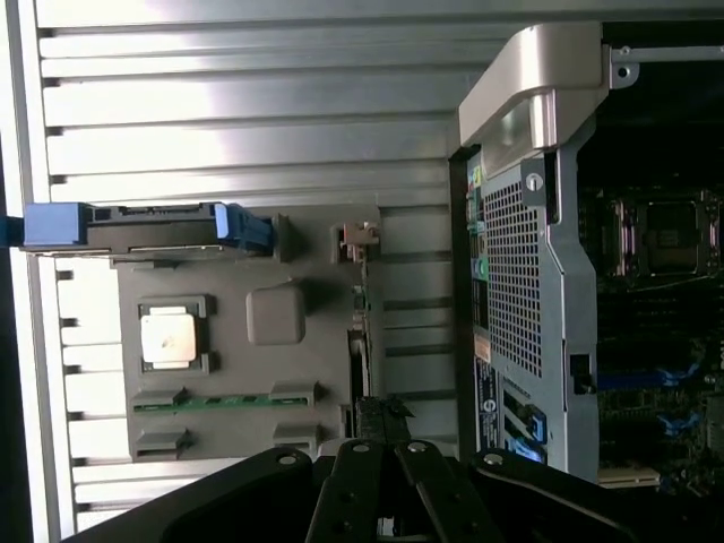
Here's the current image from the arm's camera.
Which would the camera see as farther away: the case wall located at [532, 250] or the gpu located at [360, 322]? The gpu
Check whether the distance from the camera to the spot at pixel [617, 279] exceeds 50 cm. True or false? False
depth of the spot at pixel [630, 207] 36.0 cm
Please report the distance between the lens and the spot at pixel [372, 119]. 37.5 cm
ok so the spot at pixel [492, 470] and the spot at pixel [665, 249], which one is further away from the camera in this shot The spot at pixel [665, 249]
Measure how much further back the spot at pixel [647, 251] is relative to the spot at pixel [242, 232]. 13.2 cm
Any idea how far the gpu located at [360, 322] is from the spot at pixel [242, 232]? 11.2 cm
